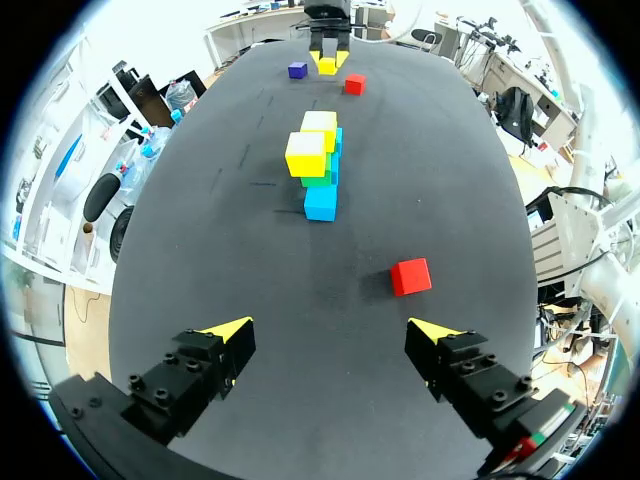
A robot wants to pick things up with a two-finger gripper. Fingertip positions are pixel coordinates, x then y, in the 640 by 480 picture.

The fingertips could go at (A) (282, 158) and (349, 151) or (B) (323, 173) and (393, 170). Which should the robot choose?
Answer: A

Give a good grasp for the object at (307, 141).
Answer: [[282, 161], [345, 160]]

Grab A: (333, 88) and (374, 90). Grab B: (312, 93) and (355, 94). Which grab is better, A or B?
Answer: A

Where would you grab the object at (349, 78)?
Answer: [[342, 85], [369, 91]]

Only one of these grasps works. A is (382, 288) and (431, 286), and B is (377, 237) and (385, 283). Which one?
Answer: A

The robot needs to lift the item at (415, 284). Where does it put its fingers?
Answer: [[403, 256], [412, 302]]

